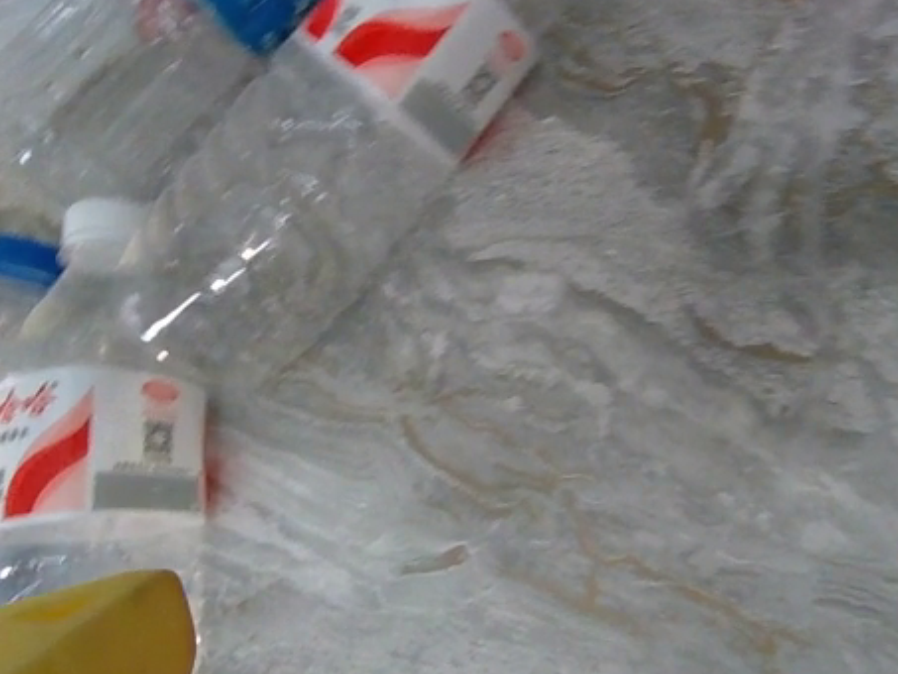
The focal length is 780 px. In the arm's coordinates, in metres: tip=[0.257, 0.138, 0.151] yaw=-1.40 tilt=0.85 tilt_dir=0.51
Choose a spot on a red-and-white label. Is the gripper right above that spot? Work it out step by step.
Red-and-white label: at (411, 24)
Where the gripper would land: (752, 593)
Gap right in the picture ≈ -0.074 m
Gap up in the picture ≈ 0.162 m
Picture right, in the arm's axes = (cos(yaw), sin(yaw)) = (cos(-1.40), sin(-1.40)) = (0.170, -0.985)
Picture up, in the arm's axes = (-sin(yaw), cos(yaw)) = (0.985, 0.170)
Move = gap right × picture right + gap up × picture up = -0.074 × (0.170, -0.985) + 0.162 × (0.985, 0.170) = (0.147, 0.100) m
Target = tip + move = (0.257, 0.138) + (0.147, 0.100) = (0.404, 0.238) m
Distance to move = √(0.147² + 0.100²) = 0.178 m
Lined up (within 0.02 m)? 0.178 ≥ 0.02, so no
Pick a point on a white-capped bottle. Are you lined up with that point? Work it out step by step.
White-capped bottle: at (90, 470)
Where the gripper would land: (752, 593)
Gap right in the picture ≈ -0.189 m
Gap up in the picture ≈ 0.039 m
Picture right, in the arm's axes = (cos(yaw), sin(yaw)) = (cos(-1.40), sin(-1.40)) = (0.170, -0.985)
Picture up, in the arm's axes = (-sin(yaw), cos(yaw)) = (0.985, 0.170)
Move = gap right × picture right + gap up × picture up = -0.189 × (0.170, -0.985) + 0.039 × (0.985, 0.170) = (0.006, 0.193) m
Target = tip + move = (0.257, 0.138) + (0.006, 0.193) = (0.263, 0.331) m
Distance to move = √(0.006² + 0.193²) = 0.193 m
Lined up (within 0.02 m)? 0.193 ≥ 0.02, so no
